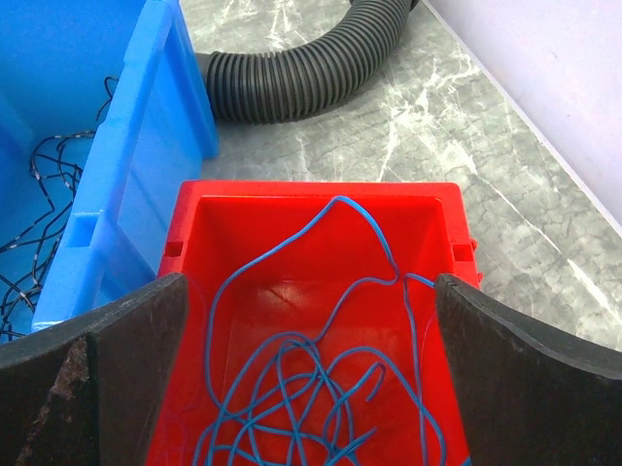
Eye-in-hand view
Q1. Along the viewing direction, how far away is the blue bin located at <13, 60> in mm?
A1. The blue bin located at <13, 60> is at a depth of 253 millimeters.

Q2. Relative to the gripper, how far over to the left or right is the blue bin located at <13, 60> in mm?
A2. The left/right gap between the gripper fingers and the blue bin located at <13, 60> measures 184 millimeters to the left.

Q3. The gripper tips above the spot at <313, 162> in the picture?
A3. No.

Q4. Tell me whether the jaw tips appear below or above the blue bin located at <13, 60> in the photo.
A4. The jaw tips appear below the blue bin located at <13, 60> in the photo.

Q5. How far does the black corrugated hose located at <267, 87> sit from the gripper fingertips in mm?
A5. The black corrugated hose located at <267, 87> is located 182 millimeters from the end effector's fingertips.

